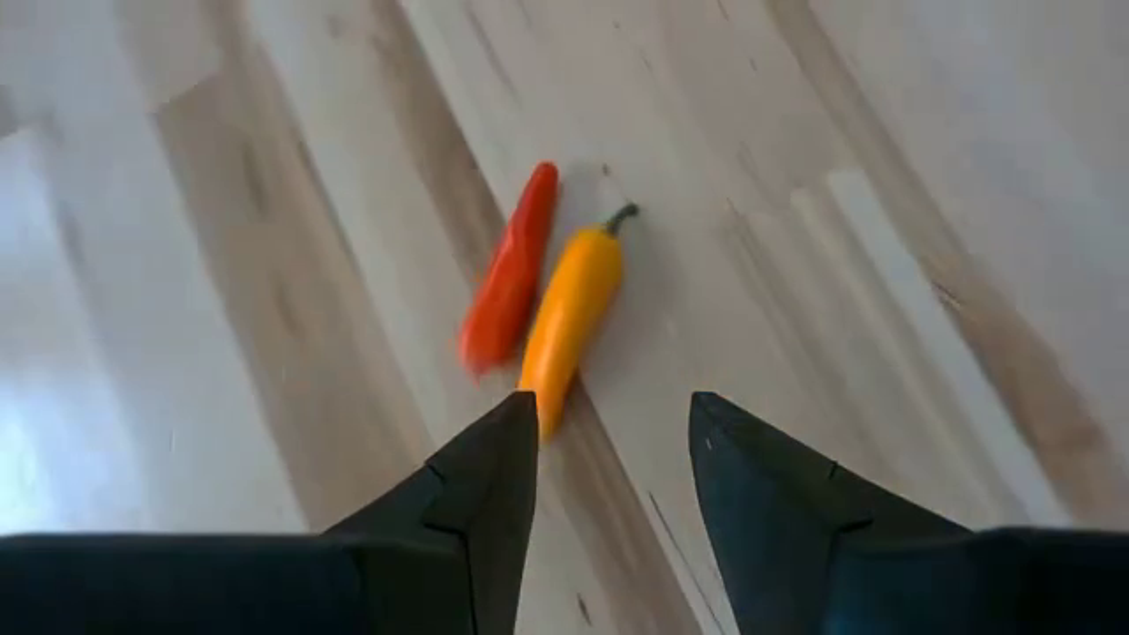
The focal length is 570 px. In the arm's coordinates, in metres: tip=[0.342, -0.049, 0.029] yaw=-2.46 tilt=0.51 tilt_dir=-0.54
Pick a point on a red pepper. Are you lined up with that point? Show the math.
Red pepper: at (508, 290)
Spot straight below the gripper: (637, 415)
Error right in the image ~ -0.033 m
Error up in the image ~ 0.033 m
Image right, in the arm's axes = (cos(yaw), sin(yaw)) = (cos(-2.46), sin(-2.46)) = (-0.777, -0.630)
Image up, in the arm's axes = (-sin(yaw), cos(yaw)) = (0.630, -0.777)
Move = error right * image right + error up * image up = -0.033 * (-0.777, -0.630) + 0.033 * (0.630, -0.777) = (0.046, -0.005) m
Goal = tip + move = (0.342, -0.049) + (0.046, -0.005) = (0.388, -0.054) m
Distance to move = sqrt(0.046**2 + (-0.005)**2) = 0.046 m
Lined up (within 0.02 m)? 0.046 >= 0.02, so no
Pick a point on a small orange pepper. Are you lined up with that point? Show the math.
Small orange pepper: at (568, 318)
Spot straight below the gripper: (637, 415)
Error right in the image ~ -0.015 m
Error up in the image ~ 0.024 m
Image right, in the arm's axes = (cos(yaw), sin(yaw)) = (cos(-2.46), sin(-2.46)) = (-0.777, -0.630)
Image up, in the arm's axes = (-sin(yaw), cos(yaw)) = (0.630, -0.777)
Move = error right * image right + error up * image up = -0.015 * (-0.777, -0.630) + 0.024 * (0.630, -0.777) = (0.027, -0.009) m
Goal = tip + move = (0.342, -0.049) + (0.027, -0.009) = (0.369, -0.058) m
Distance to move = sqrt(0.027**2 + (-0.009)**2) = 0.028 m
Lined up (within 0.02 m)? 0.028 >= 0.02, so no
